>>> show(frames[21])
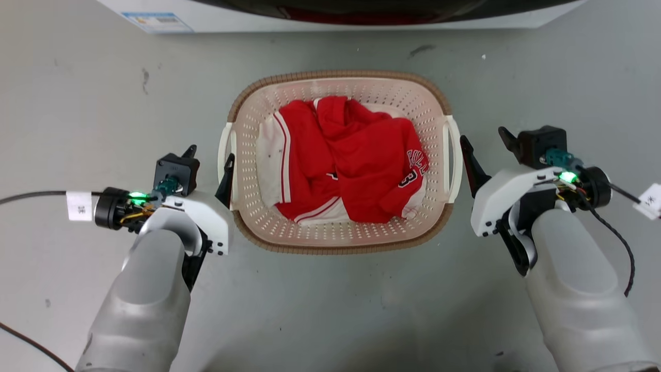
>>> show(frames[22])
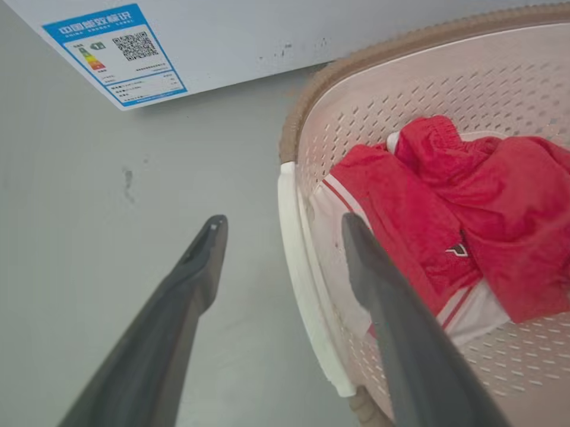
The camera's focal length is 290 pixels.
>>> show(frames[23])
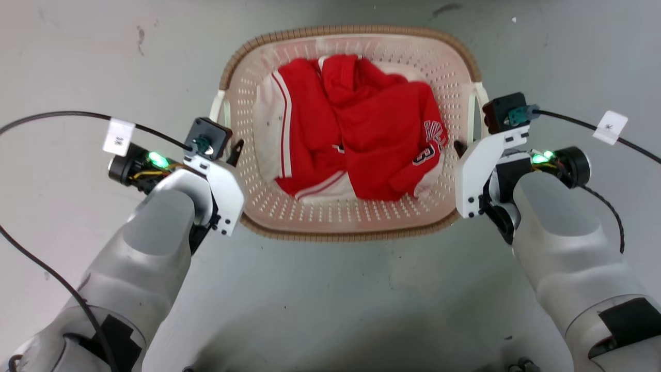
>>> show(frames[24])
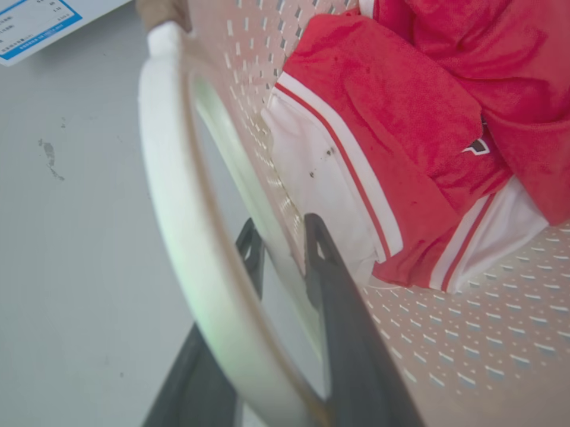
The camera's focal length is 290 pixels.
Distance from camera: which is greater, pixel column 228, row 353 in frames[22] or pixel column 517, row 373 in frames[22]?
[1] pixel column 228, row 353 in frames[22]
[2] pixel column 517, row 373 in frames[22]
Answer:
1
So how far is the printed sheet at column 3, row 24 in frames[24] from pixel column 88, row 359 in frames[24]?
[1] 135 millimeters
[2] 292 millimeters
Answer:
2
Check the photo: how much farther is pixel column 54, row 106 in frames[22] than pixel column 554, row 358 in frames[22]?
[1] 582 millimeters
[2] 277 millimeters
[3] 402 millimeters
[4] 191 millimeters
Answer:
4
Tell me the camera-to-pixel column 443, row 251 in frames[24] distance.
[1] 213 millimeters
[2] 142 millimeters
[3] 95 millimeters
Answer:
1
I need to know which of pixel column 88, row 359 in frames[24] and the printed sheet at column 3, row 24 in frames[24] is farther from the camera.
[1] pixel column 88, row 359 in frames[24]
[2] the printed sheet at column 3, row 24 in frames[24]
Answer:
1
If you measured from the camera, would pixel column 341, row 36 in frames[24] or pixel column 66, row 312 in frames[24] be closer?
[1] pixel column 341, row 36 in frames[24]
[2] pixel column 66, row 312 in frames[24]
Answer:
1
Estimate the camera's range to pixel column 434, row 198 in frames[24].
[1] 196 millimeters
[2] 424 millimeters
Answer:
1
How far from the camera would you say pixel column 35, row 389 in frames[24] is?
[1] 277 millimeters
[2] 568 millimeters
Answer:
1
